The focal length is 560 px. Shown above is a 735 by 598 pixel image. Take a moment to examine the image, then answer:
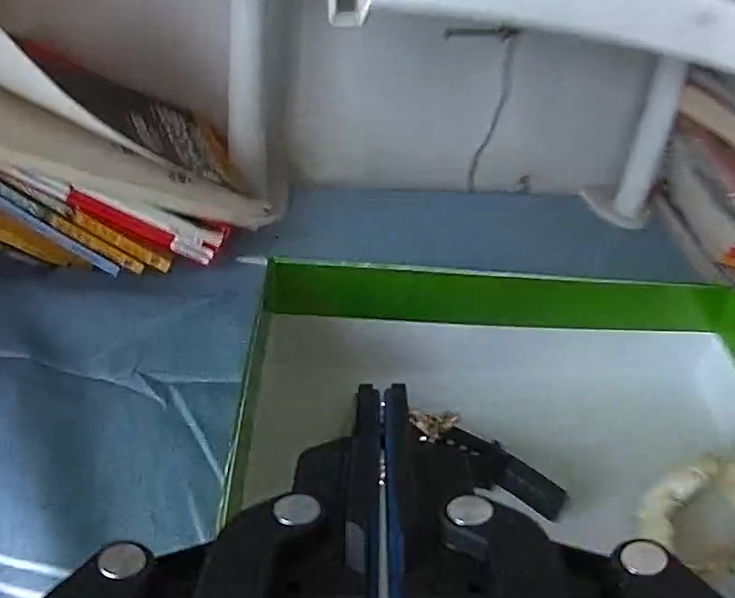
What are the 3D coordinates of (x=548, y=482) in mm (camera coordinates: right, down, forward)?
(82, 85, 238)

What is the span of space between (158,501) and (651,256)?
1.353 feet

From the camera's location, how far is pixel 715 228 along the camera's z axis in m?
0.39

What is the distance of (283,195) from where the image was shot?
0.45 m

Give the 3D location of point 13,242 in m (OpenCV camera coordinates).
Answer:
(-0.242, -0.034, 0.326)

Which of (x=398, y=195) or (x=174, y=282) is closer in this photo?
(x=174, y=282)

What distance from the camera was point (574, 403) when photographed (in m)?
0.29

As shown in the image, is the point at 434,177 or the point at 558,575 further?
the point at 434,177

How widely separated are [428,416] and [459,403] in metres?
0.02

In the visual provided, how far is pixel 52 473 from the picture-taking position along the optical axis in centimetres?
23.1

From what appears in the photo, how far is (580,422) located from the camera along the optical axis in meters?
0.28

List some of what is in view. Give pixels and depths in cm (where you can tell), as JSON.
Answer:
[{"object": "small gold-coloured trinket", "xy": [433, 425]}, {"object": "pale beaded bracelet", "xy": [704, 509]}, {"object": "open green box", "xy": [521, 301], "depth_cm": 28.1}, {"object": "blue bedspread", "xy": [11, 390], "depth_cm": 26.3}]

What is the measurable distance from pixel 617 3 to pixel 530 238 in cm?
31.0

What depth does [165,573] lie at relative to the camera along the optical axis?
70mm

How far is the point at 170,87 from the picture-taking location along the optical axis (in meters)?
0.41

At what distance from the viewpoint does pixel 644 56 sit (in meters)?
0.43

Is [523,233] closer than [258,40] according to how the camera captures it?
No

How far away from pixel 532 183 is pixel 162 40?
369 mm
